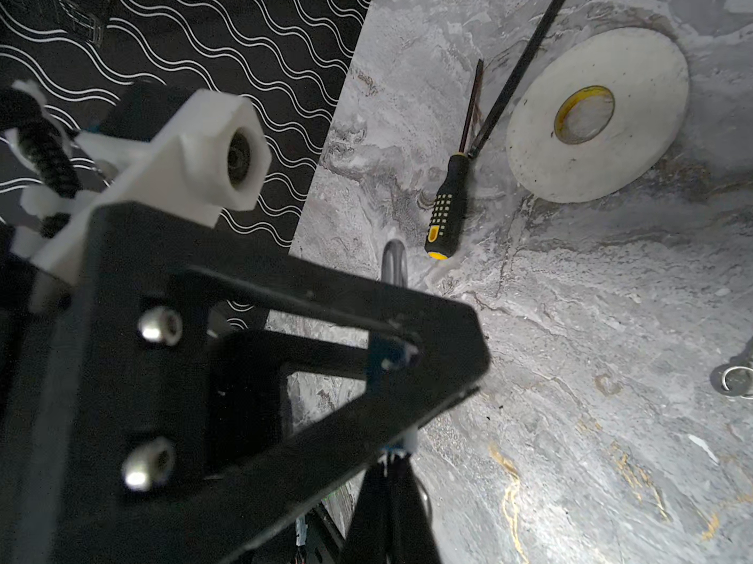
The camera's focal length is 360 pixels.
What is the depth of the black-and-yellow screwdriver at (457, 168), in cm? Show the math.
Real span ≈ 19.5 cm
Endpoints: (438, 259), (480, 60)
Apparent span = √((480 − 438)² + (259 − 60)²) = 203 px
Depth = focal length × real span ÷ apparent span = 360 × 19.5 ÷ 203 = 34.6 cm
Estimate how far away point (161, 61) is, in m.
0.465
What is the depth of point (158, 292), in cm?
6.4
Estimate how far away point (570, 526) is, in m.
0.225
